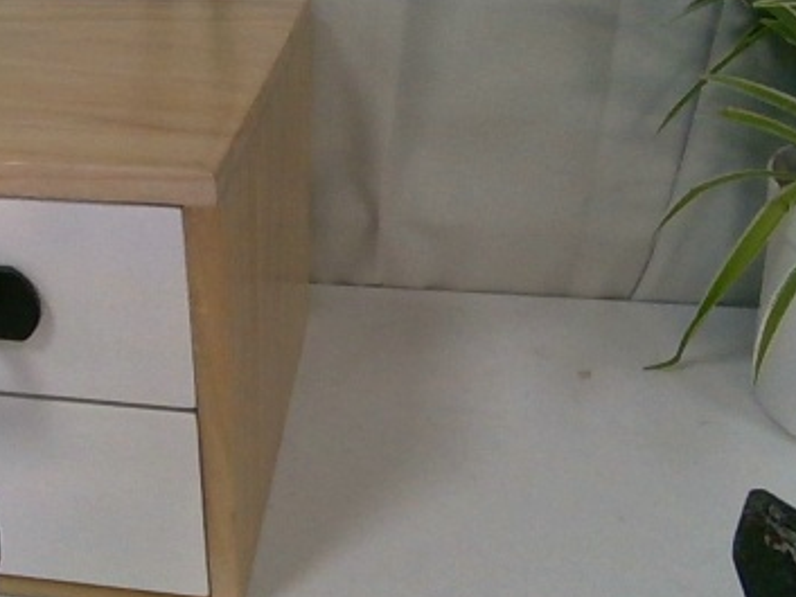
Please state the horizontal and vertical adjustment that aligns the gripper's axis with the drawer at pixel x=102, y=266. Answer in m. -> 0.066 m left, 0.066 m down
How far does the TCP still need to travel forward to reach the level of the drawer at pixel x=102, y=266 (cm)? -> 18.8 cm
